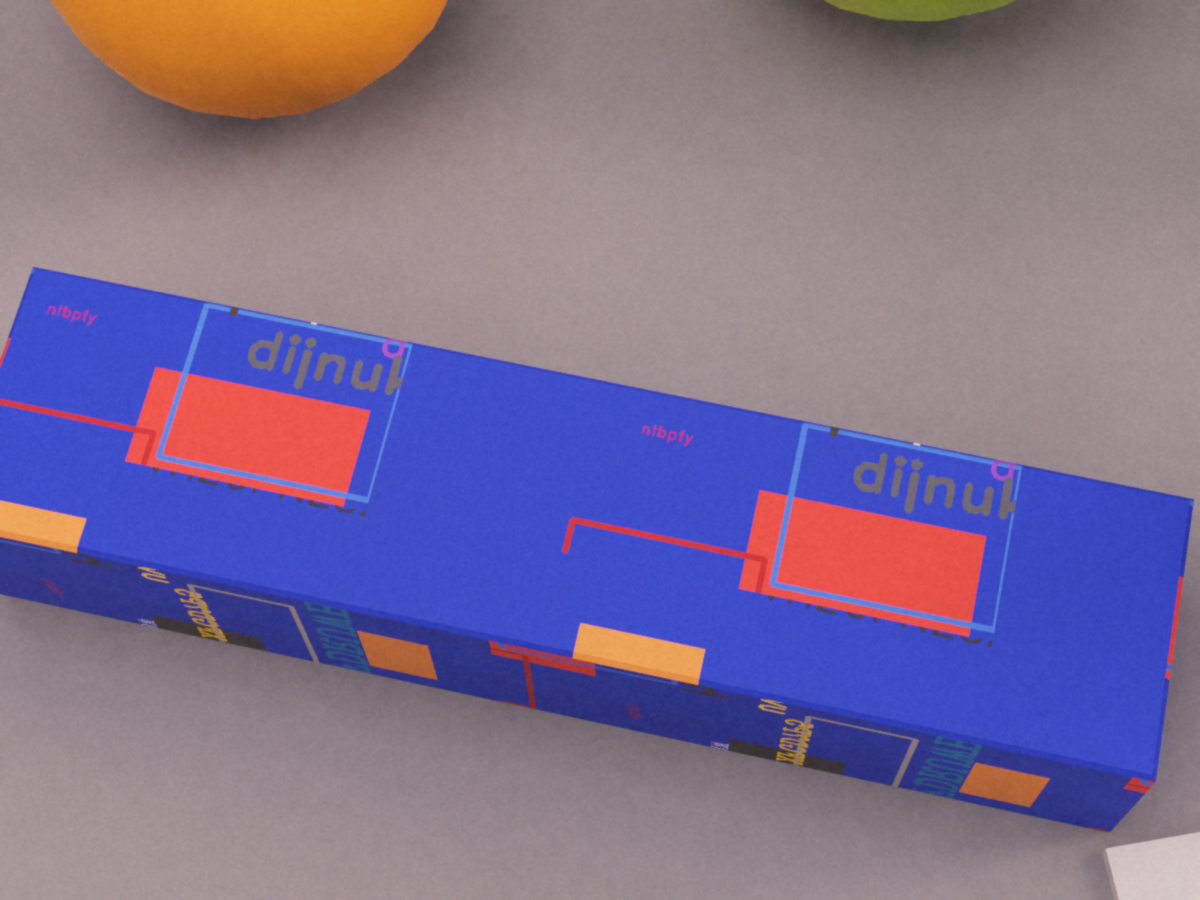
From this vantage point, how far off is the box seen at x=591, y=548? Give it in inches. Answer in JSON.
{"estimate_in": 13.7}
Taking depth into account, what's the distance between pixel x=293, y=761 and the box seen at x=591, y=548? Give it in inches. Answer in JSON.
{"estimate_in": 2.6}
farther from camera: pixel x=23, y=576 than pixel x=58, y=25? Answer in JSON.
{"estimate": false}
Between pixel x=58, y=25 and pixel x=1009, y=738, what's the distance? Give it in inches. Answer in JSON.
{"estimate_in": 8.9}
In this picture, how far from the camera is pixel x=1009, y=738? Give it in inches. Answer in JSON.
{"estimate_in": 13.2}
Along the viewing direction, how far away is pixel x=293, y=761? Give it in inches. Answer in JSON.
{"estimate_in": 14.7}
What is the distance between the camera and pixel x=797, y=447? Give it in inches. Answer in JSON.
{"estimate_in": 13.9}
